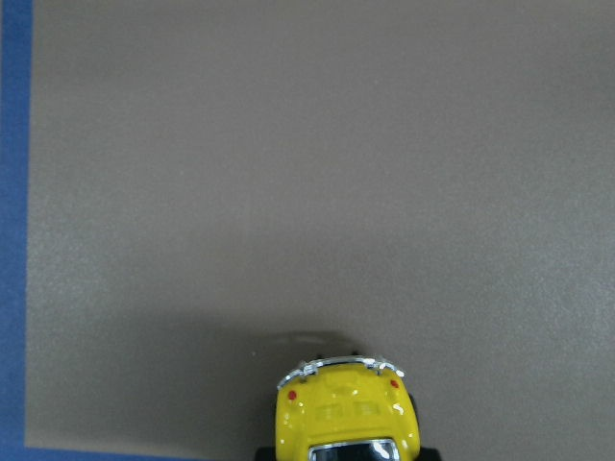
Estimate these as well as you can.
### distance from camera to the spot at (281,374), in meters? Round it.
The depth is 0.16 m.

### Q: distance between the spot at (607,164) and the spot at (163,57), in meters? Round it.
Around 0.16 m.

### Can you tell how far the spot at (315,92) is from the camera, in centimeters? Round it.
About 15 cm.

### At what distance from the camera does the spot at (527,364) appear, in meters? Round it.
0.16 m, roughly.

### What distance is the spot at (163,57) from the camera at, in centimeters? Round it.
Depth: 15 cm.

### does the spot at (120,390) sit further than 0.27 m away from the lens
no

